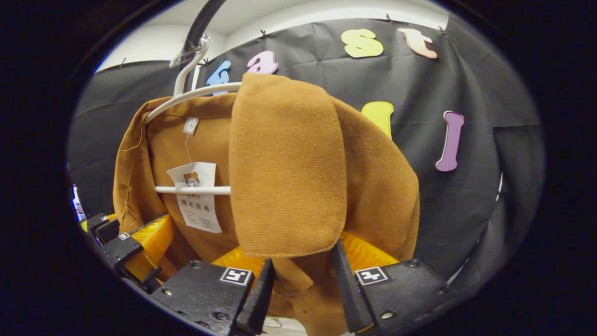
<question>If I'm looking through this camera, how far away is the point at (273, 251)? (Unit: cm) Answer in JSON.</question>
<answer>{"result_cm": 7.7}</answer>
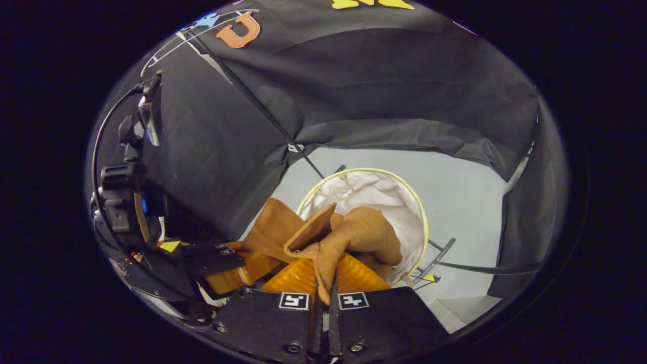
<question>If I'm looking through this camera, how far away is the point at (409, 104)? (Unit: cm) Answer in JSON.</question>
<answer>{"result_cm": 62.4}</answer>
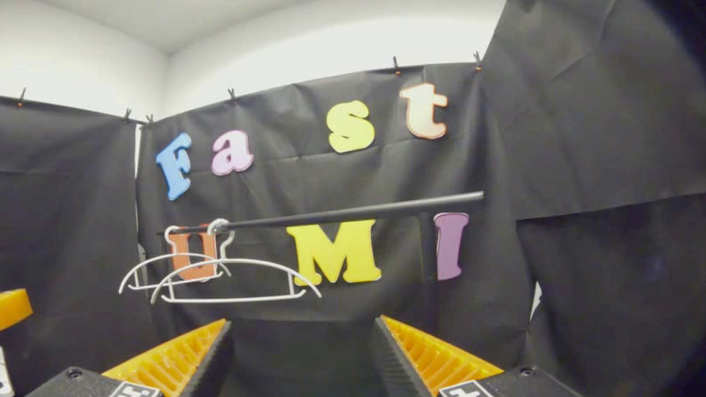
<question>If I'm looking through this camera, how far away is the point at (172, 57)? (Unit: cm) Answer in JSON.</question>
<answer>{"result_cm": 190.9}</answer>
